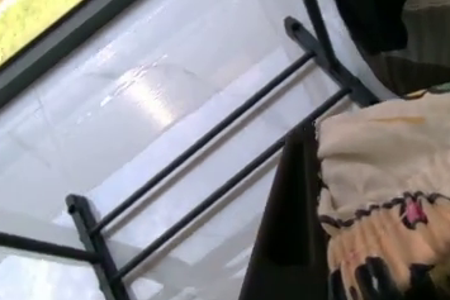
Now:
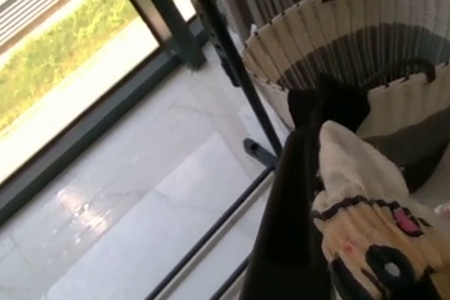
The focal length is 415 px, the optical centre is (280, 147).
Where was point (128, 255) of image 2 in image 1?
[146, 130]
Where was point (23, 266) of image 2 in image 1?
[47, 127]
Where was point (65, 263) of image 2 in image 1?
[84, 130]
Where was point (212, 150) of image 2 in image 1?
[251, 26]
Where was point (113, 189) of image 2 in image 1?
[140, 59]
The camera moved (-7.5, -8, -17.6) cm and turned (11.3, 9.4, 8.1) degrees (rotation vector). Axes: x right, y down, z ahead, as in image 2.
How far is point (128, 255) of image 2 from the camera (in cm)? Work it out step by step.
Same point in image 1: (146, 130)
Lens distortion: small
Without the rotation = (146, 130) rotated by (-11.3, -9.4, -8.1) degrees = (68, 240)
Shift in x = 68 - 128 = -60 px
Pixels from centre = 68 - 280 = -212 px
Depth = (focal length * move right - pixels from centre * move ahead) / shift = (415 * (-7.5) - (-212) * (-17.6)) / (-60) = (-3112.5 - 3731.2) / (-60) = -6843.7 / (-60) = 114.1 cm
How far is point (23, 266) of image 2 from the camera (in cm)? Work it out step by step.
Same point in image 1: (47, 127)
Lens distortion: small
Without the rotation = (47, 127) rotated by (-11.3, -9.4, -8.1) degrees = (-53, 255)
Shift in x = -53 - 23 = -76 px
Pixels from centre = -53 - 280 = -333 px
Depth = (focal length * move right - pixels from centre * move ahead) / shift = (415 * (-7.5) - (-333) * (-17.6)) / (-76) = (-3112.5 - 5860.8) / (-76) = -8973.3 / (-76) = 118.1 cm
